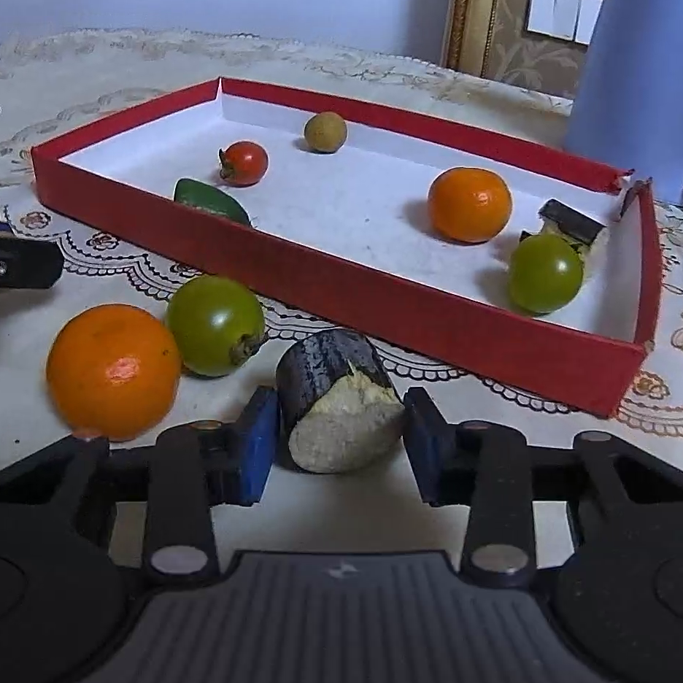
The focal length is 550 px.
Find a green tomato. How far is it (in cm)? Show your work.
Position in the image: (214, 317)
Endpoints: (196, 277), (237, 367)
Apparent size = sqrt((237 - 196)^2 + (367 - 277)^2) = 99 px
Physical size ≈ 3.4 cm
Distance from the camera = focal length * physical size / apparent size = 550 * 3.4 / 99 = 18.9 cm
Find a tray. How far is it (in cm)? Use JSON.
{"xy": [360, 202], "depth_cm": 31.1}
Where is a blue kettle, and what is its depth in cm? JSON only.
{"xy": [660, 106], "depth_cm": 34.9}
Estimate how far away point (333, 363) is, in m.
0.133
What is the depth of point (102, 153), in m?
0.316
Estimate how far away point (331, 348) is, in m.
0.139
